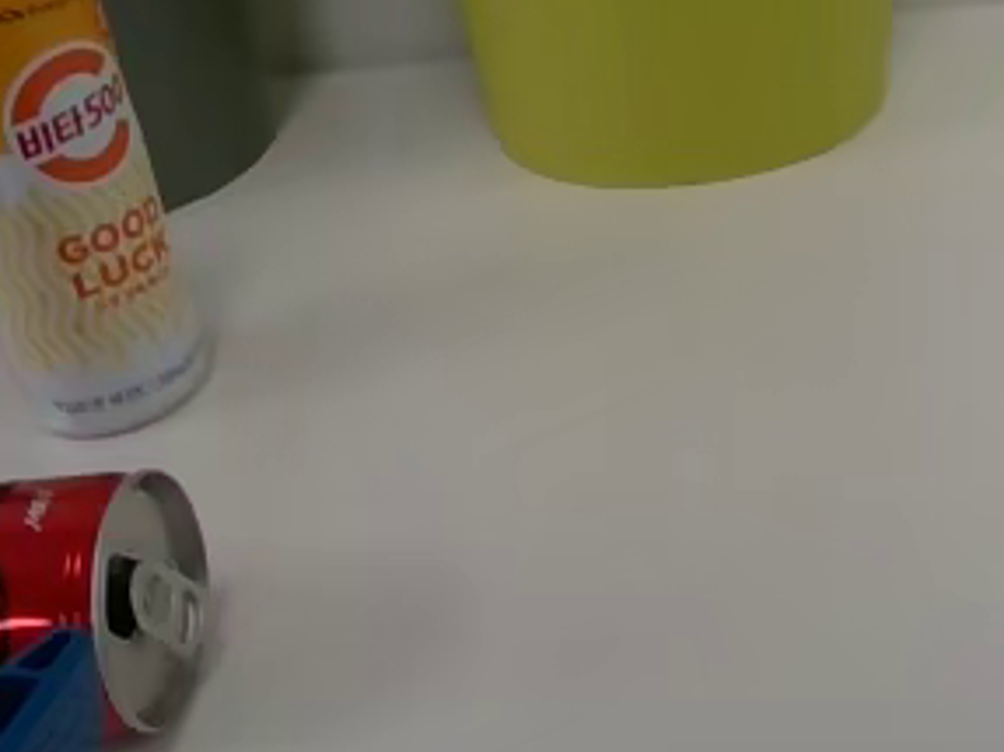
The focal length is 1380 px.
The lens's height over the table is twenty centimetres.
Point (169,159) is two centimetres above the table.
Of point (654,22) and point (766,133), point (654,22) is higher.
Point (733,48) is five centimetres above the table.
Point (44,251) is six centimetres above the table.
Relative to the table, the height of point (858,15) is five centimetres.
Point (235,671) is zero centimetres above the table.
